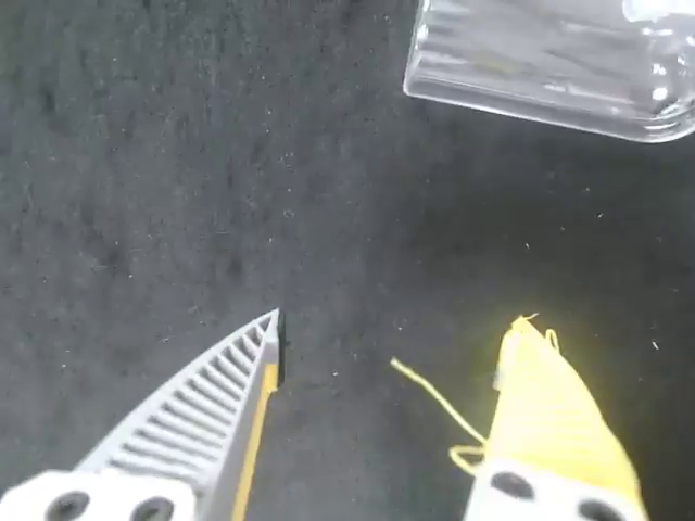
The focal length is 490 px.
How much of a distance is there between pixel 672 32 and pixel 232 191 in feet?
0.539

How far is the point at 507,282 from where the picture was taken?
0.593 feet

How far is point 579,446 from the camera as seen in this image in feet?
0.277

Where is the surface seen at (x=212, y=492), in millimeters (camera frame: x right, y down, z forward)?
(-19, 37, 76)

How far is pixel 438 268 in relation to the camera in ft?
0.601

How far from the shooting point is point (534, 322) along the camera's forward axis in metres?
0.180

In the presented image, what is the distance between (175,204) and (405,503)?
0.145 m

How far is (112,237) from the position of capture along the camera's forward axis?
0.639 ft

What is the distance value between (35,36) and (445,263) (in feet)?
0.600

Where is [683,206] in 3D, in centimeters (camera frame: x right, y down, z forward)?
(12.1, -1.6, 17.2)

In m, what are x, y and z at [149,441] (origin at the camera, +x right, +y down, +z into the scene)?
(-0.032, 0.032, 0.085)

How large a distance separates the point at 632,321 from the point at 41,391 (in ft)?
0.752

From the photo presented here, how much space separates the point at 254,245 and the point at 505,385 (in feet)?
0.371

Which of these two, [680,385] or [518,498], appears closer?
[518,498]

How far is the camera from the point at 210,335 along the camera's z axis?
7.62 inches

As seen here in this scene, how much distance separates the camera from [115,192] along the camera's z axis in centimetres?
19.4

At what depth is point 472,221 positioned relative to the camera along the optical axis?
0.593 ft

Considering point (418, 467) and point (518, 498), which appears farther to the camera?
point (418, 467)

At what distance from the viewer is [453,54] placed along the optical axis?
178 millimetres

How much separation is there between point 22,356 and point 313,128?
0.491 feet
